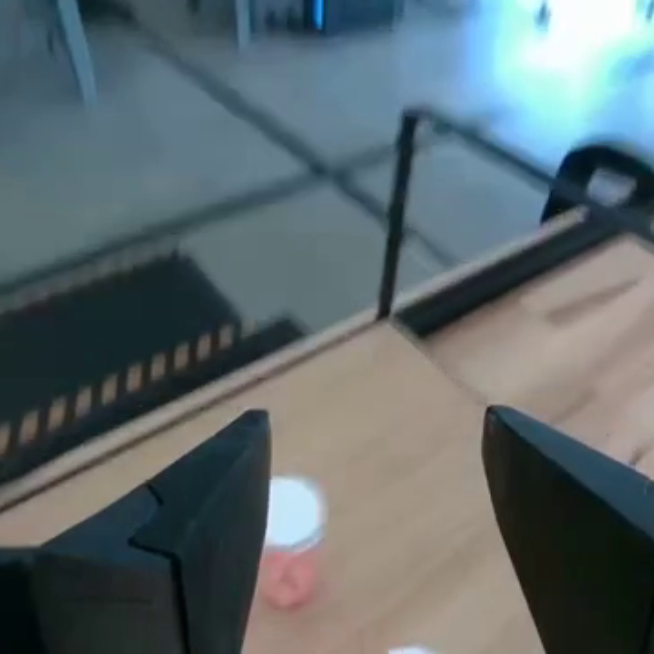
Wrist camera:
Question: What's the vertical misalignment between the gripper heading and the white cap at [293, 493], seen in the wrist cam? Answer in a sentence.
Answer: The white cap at [293, 493] is 7.1 cm down.

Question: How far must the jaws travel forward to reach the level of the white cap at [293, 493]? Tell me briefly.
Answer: Looks like 8.3 cm.

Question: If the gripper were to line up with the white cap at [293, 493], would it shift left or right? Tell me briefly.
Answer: The white cap at [293, 493]? left.

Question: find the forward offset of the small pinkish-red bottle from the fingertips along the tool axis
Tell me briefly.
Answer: Roughly 7.5 cm.

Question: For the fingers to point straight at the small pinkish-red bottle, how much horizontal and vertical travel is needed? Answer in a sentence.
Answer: Adjust 2.2 cm to the left and 9.7 cm down.

